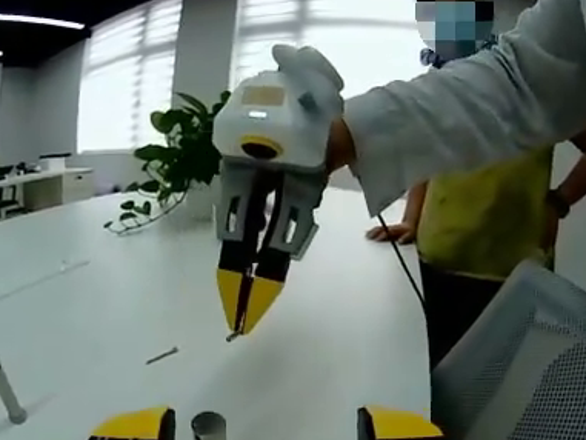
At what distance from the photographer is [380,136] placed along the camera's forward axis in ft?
0.905

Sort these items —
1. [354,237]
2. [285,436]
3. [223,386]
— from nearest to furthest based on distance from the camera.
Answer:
[285,436] → [223,386] → [354,237]

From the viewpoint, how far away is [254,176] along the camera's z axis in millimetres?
241

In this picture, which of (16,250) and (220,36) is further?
(220,36)

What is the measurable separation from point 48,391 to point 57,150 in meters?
4.668

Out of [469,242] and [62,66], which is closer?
[469,242]

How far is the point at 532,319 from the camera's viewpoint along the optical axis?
0.217m

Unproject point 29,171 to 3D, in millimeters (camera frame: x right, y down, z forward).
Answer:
(-2819, -663, 2672)

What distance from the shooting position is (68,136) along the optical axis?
3.467 metres

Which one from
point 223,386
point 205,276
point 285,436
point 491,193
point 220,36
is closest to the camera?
point 285,436

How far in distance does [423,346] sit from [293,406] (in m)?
0.195

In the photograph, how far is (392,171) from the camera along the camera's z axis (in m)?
0.288

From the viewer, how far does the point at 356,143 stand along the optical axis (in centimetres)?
27.8

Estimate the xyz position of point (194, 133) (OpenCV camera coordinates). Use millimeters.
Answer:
(-253, -236, 813)

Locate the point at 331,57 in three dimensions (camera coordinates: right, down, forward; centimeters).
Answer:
(32.0, -127.5, 231.0)

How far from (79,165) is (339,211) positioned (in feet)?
11.967

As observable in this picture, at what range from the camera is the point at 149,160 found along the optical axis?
0.755m

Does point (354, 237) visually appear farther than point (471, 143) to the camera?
Yes

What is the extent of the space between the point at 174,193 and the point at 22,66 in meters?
5.394

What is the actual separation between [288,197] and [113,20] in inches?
172.49

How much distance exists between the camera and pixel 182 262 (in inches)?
21.90

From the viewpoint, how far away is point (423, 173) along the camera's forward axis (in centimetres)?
28.8

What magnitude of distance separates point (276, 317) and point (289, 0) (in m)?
2.795
